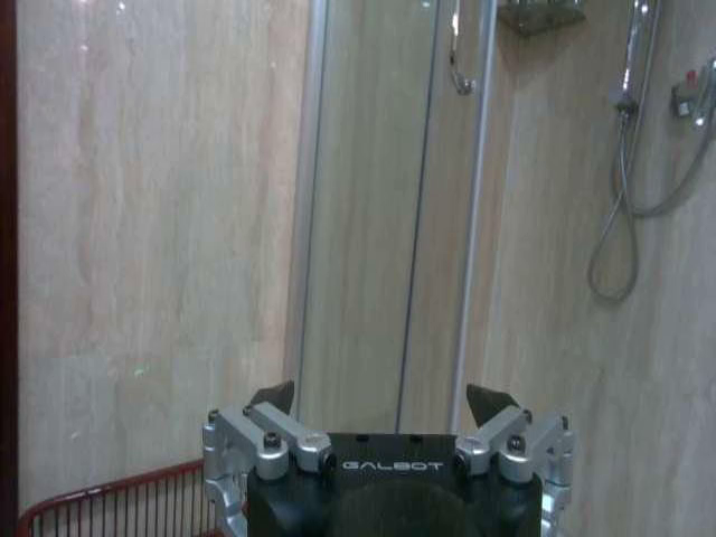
### The point at (x=549, y=150) or the point at (x=216, y=352), farther from camera?
the point at (x=549, y=150)

### Is the distance from the camera to the point at (x=650, y=442) smaller than the distance from the camera to the point at (x=110, y=359)? Write 1 for yes and 0 for no.
0

### distance camera the point at (x=445, y=206)
A rough figure will do.
about 57 centimetres

### distance the point at (x=251, y=143) and the point at (x=549, y=150)
A rough figure will do.
about 97 centimetres

### How far away does the point at (x=251, y=143) sit from the point where this was shot? A rough figure will do.
about 77 centimetres

### Tell me how far into the scene the point at (x=502, y=429) sits, measured from the camera. A rough figure will do.
about 14 centimetres

